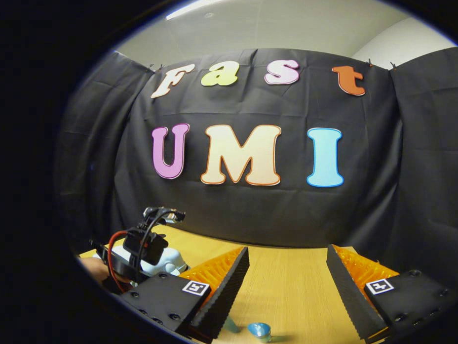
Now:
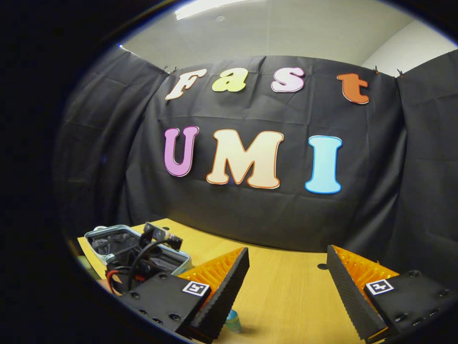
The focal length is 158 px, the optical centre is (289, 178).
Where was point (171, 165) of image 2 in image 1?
[161, 167]
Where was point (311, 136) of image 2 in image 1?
[310, 129]
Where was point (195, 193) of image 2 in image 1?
[189, 195]
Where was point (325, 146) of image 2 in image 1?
[325, 138]
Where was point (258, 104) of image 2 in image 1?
[252, 97]
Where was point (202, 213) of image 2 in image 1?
[199, 216]
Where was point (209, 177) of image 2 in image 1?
[204, 177]
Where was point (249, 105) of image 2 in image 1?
[242, 98]
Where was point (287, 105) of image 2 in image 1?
[283, 97]
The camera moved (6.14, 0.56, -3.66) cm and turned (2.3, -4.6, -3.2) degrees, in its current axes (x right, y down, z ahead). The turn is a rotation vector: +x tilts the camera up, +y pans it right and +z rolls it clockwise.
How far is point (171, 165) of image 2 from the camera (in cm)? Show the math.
In image 1: (161, 167)
Lens distortion: too large to triangulate
Depth by eye ≈ 74.5 cm
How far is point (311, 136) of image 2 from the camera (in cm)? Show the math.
In image 1: (310, 129)
Lens distortion: too large to triangulate
Depth by eye ≈ 77.5 cm
